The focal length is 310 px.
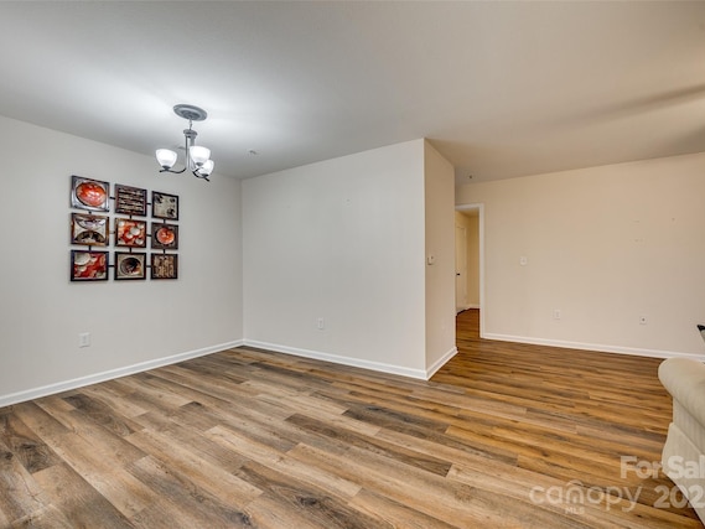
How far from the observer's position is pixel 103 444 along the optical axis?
6.56ft

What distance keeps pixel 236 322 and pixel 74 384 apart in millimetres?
1811

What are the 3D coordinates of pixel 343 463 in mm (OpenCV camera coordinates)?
(-50, 1138, 1791)

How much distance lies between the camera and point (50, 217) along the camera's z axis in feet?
9.23

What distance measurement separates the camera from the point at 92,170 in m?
3.06

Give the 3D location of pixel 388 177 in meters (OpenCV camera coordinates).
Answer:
(0.37, -0.91, 3.28)

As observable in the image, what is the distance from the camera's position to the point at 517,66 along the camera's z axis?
1.95 metres

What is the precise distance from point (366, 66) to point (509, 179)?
333cm

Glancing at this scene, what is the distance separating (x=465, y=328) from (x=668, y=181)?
3235 mm

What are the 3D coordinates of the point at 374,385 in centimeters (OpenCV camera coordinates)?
(21, 113, 293)

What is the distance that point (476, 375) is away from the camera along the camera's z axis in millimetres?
3142

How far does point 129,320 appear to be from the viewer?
3.33 metres

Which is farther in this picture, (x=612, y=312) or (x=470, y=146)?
(x=612, y=312)

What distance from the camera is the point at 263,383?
3.00 meters

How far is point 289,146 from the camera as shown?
3238mm

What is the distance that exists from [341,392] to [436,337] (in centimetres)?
122

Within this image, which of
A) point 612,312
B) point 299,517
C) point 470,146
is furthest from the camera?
point 612,312

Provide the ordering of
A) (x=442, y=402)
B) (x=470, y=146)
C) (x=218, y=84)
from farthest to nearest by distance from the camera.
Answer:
(x=470, y=146) → (x=442, y=402) → (x=218, y=84)

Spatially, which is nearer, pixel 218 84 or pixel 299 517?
pixel 299 517

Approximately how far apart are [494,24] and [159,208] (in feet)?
11.7

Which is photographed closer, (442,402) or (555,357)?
(442,402)

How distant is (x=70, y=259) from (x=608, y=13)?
4300 mm

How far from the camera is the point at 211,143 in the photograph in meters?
3.12
